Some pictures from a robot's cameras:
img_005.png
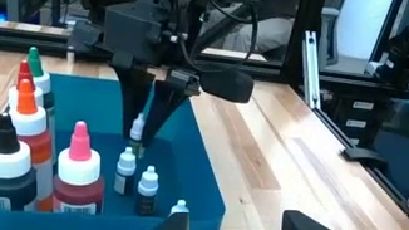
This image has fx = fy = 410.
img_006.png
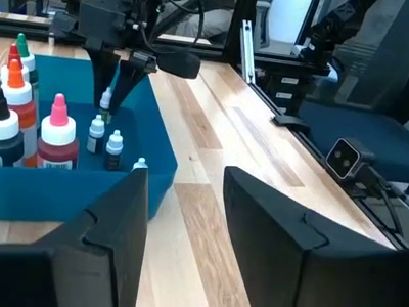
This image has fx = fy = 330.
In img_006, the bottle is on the left.
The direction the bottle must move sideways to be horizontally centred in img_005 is right.
